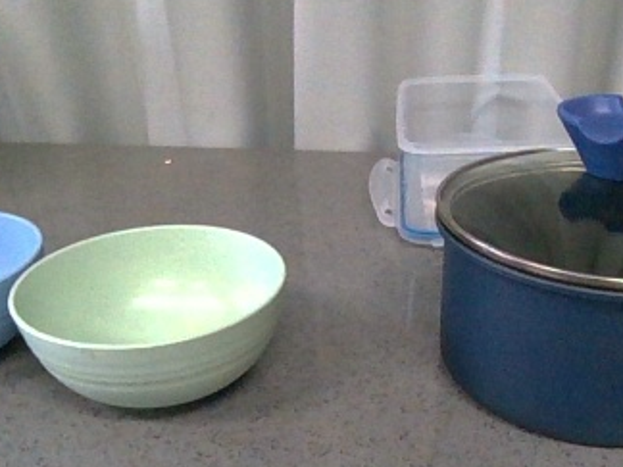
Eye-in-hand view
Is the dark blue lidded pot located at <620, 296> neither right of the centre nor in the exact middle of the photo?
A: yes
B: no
B

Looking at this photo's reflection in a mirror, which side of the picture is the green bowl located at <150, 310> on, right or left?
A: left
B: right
B

